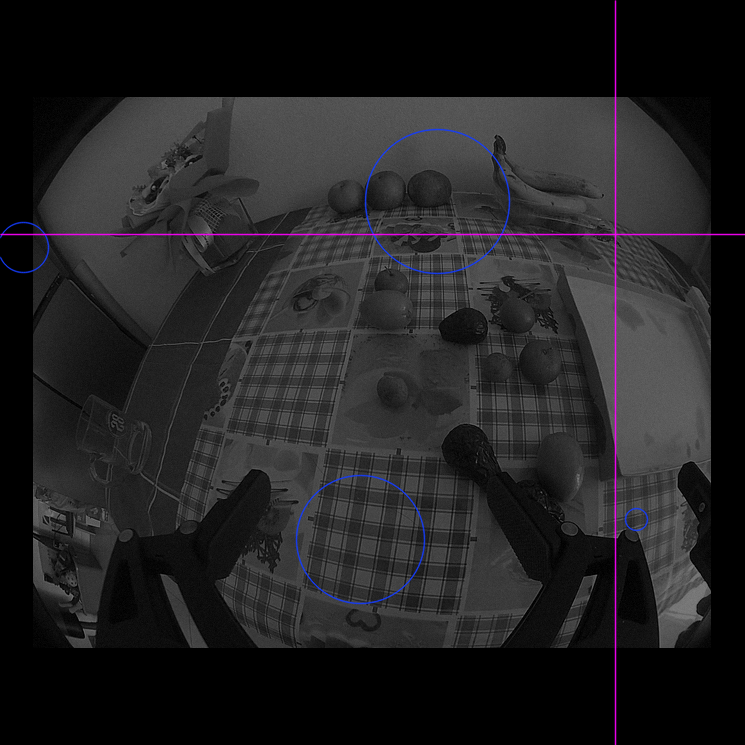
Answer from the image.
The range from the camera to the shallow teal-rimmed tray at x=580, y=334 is 19 cm.
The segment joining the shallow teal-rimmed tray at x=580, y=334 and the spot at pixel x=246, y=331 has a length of 39 cm.
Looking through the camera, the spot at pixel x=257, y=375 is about 27 cm away.
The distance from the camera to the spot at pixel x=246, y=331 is 30 cm.
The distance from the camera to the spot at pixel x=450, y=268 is 28 cm.
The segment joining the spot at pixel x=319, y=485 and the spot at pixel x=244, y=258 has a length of 45 cm.
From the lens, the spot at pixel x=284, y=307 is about 31 cm away.
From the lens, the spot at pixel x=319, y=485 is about 20 cm away.
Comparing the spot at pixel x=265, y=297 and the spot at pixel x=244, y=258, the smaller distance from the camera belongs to the spot at pixel x=265, y=297.
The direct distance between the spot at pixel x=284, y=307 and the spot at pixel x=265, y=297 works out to 5 cm.
